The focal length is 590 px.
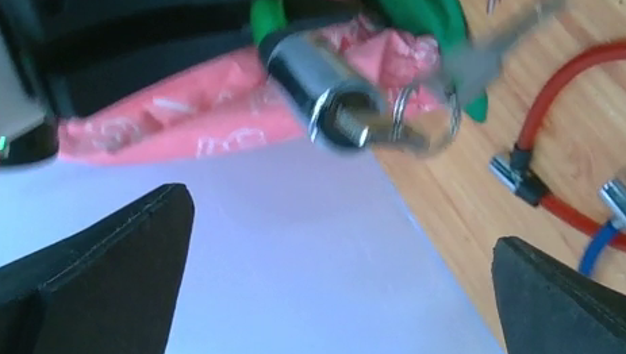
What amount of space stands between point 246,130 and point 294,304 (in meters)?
0.30

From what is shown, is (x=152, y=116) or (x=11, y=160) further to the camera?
(x=152, y=116)

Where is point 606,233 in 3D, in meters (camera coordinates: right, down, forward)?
(0.231, 0.044, 0.449)

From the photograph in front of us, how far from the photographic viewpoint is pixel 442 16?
0.55m

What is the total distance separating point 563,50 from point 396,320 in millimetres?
439

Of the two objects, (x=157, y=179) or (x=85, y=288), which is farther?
(x=157, y=179)

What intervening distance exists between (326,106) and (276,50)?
0.03 m

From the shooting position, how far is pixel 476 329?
29.99 inches

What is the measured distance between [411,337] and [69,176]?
0.50 metres

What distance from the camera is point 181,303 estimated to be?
76.5cm

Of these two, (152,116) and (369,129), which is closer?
(369,129)

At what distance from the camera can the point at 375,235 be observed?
0.82 meters

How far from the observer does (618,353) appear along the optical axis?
84 millimetres

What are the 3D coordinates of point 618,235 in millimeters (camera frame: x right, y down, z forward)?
(243, 47, 454)

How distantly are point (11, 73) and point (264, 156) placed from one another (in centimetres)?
65.2

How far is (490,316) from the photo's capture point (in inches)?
29.06

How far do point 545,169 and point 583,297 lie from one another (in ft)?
1.49

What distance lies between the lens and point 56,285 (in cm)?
9.9

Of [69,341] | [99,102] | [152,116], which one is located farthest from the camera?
[152,116]

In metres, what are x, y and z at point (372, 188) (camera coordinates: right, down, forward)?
(0.087, 0.017, 0.854)

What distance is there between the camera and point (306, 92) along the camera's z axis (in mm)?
168

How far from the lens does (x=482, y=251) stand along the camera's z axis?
0.69 meters

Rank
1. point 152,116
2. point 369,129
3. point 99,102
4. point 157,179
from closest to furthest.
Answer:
point 369,129 < point 99,102 < point 152,116 < point 157,179
